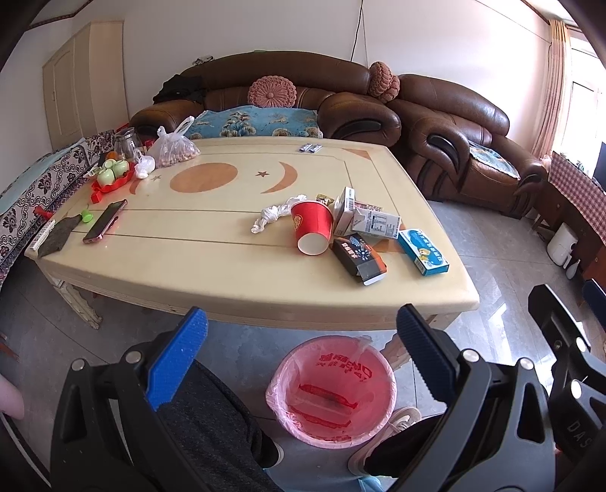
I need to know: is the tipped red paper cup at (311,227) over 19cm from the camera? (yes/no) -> yes
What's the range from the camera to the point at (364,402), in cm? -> 49.0
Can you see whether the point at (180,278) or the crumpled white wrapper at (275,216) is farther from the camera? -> crumpled white wrapper at (275,216)
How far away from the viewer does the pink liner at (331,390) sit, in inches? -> 23.7
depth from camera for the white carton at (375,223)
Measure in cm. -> 38.9
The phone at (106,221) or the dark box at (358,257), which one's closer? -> dark box
